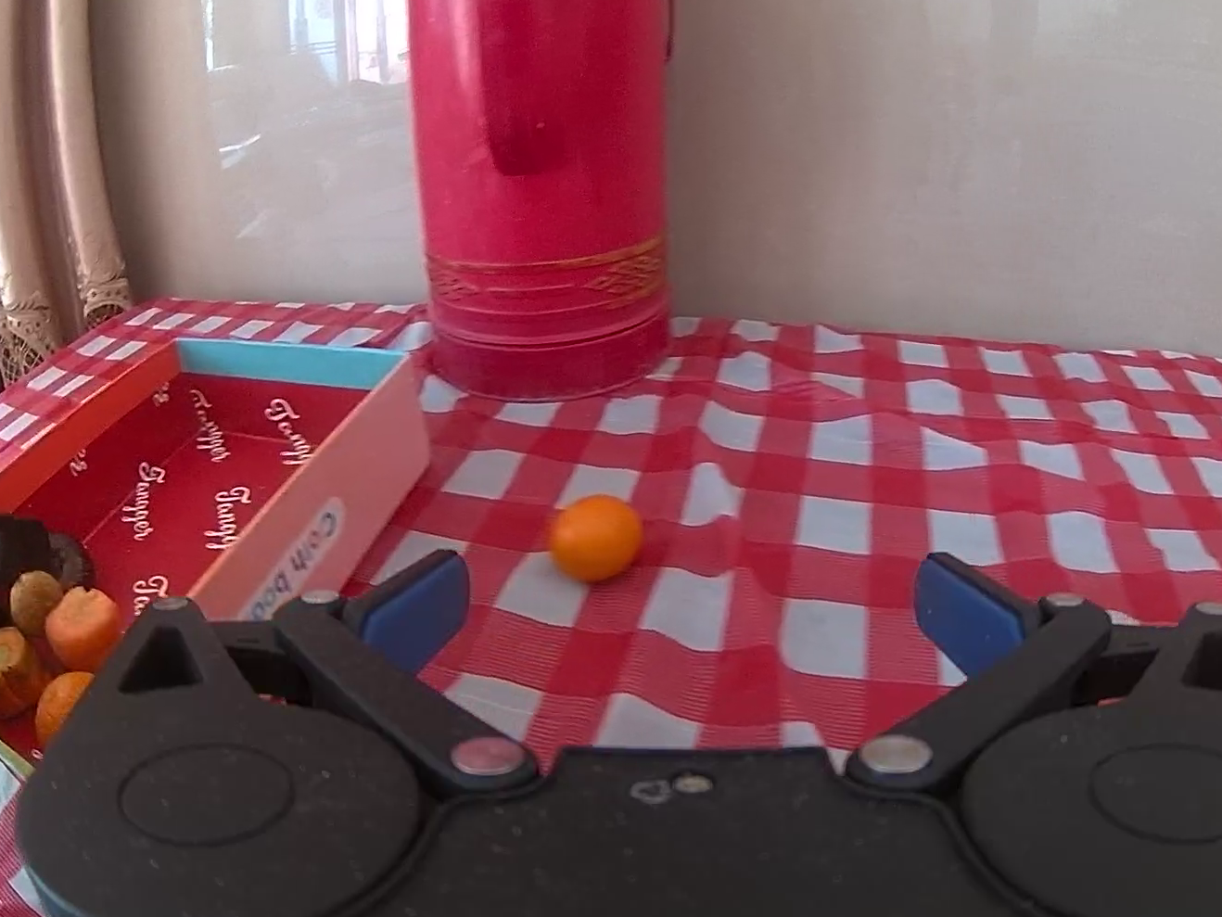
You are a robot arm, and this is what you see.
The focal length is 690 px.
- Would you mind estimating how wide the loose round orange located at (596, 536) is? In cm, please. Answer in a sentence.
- The loose round orange located at (596, 536) has a width of 3.6 centimeters.
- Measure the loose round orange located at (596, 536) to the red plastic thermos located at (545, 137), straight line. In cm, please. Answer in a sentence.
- distance from the loose round orange located at (596, 536) to the red plastic thermos located at (545, 137) is roughly 18.6 centimeters
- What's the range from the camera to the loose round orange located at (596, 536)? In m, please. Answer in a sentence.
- The camera is separated from the loose round orange located at (596, 536) by 0.241 meters.
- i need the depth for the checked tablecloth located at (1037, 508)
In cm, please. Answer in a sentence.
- The depth of the checked tablecloth located at (1037, 508) is 28.2 centimeters.
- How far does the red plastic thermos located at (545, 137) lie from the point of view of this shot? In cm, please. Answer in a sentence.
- The distance from the camera to the red plastic thermos located at (545, 137) is 30.5 centimeters.
